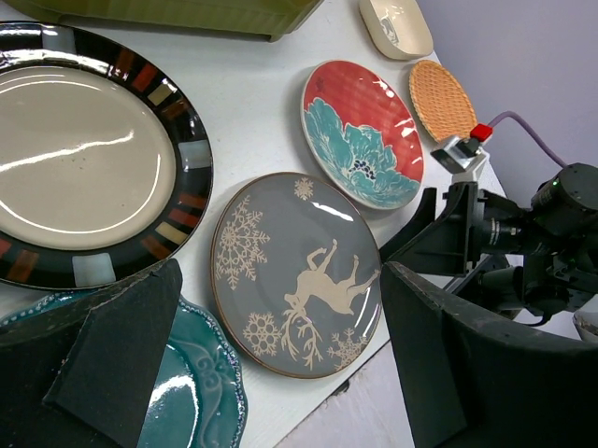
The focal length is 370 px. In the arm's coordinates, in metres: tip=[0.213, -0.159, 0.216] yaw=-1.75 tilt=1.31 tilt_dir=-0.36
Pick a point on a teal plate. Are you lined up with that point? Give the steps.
Teal plate: pixel (198, 401)
Going straight down, the gripper lands at: (155, 318)
Offset right in the picture ≈ 0.043 m
Offset up in the picture ≈ -0.064 m
Picture right, in the arm's axes = (cos(yaw), sin(yaw)) = (cos(-1.75), sin(-1.75)) = (-0.178, -0.984)
Picture up, in the arm's axes = (-sin(yaw), cos(yaw)) = (0.984, -0.178)
Move = offset right × picture right + offset up × picture up = 0.043 × (-0.178, -0.984) + (-0.064) × (0.984, -0.178) = (-0.071, -0.031) m
Target = tip + move = (0.213, -0.159) + (-0.071, -0.031) = (0.142, -0.190) m
Length of the move = √((-0.071)² + (-0.031)²) = 0.077 m
Lined up (within 0.02 m)? 0.077 ≥ 0.02, so no
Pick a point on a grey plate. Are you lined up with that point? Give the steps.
Grey plate: pixel (295, 259)
Going straight down, the gripper lands at: (155, 318)
Offset right in the picture ≈ 0.136 m
Offset up in the picture ≈ 0.072 m
Picture right, in the arm's axes = (cos(yaw), sin(yaw)) = (cos(-1.75), sin(-1.75)) = (-0.178, -0.984)
Picture up, in the arm's axes = (-sin(yaw), cos(yaw)) = (0.984, -0.178)
Move = offset right × picture right + offset up × picture up = 0.136 × (-0.178, -0.984) + 0.072 × (0.984, -0.178) = (0.047, -0.147) m
Target = tip + move = (0.213, -0.159) + (0.047, -0.147) = (0.260, -0.306) m
Length of the move = √(0.047² + (-0.147)²) = 0.154 m
Lined up (within 0.02 m)? 0.154 ≥ 0.02, so no
